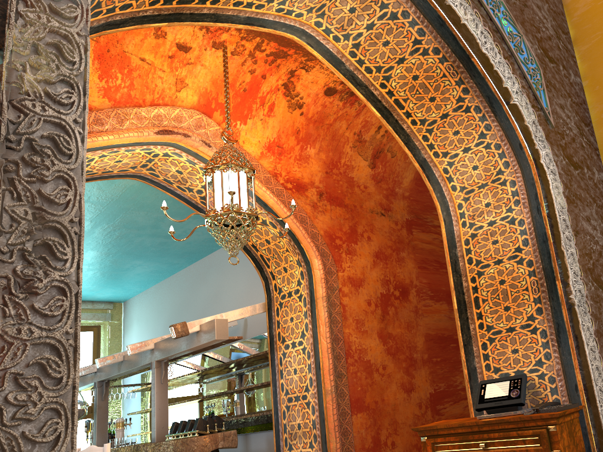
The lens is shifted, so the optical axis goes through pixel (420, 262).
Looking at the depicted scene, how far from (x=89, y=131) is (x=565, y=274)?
4641 mm

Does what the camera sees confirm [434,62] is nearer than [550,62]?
Yes

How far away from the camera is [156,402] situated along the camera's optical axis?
6956 mm

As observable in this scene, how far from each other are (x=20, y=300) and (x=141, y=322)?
11090mm

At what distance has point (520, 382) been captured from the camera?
4329mm

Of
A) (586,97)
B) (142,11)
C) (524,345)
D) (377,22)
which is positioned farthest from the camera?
(586,97)

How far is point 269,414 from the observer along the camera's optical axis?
7.65 meters

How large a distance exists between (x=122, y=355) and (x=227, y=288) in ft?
6.22

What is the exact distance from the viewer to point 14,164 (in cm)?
140

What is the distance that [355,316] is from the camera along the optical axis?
679cm

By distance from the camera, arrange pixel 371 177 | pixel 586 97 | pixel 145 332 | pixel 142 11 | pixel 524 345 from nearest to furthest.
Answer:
pixel 142 11 < pixel 524 345 < pixel 586 97 < pixel 371 177 < pixel 145 332

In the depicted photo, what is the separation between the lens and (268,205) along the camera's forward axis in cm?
624

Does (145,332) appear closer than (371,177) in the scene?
No

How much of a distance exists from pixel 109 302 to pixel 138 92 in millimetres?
8271

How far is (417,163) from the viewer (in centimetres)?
512

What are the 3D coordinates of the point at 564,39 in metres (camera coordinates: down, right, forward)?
(-2.87, 1.78, 6.48)

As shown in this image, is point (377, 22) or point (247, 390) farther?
point (247, 390)

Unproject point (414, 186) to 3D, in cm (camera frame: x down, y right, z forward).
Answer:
(-126, -16, 837)

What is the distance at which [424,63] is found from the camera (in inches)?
171

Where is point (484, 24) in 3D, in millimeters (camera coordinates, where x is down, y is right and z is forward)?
(-2156, 524, 4550)

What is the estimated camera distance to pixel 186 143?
217 inches

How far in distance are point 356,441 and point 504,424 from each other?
9.22 feet

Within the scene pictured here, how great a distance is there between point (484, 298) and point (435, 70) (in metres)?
2.13
